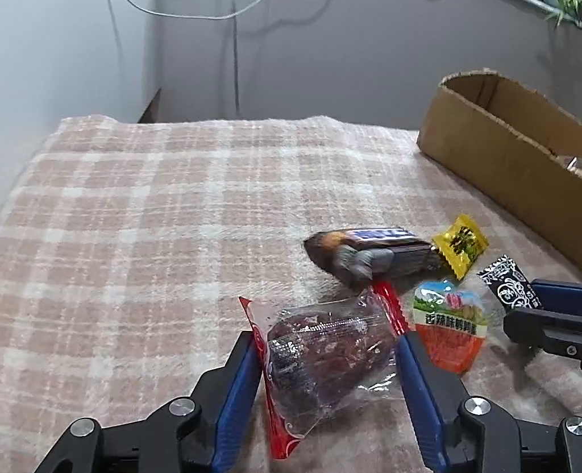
depth of point (408,78)
Roughly is fine.
64 cm

State how much farther from the camera point (274,114) is than the checked blanket at (138,241). Roughly is fine.
52 cm

Depth estimate for point (193,287), please. Roughly is fine.
16 cm

In this picture, how far from the camera is point (174,176)? Roughly is fine.
22 cm

which one closer to camera, point (424,287) or point (569,426)?
Point (569,426)

If I'm looking through this camera, how far away is point (311,394)? Roughly is fine.
10 cm

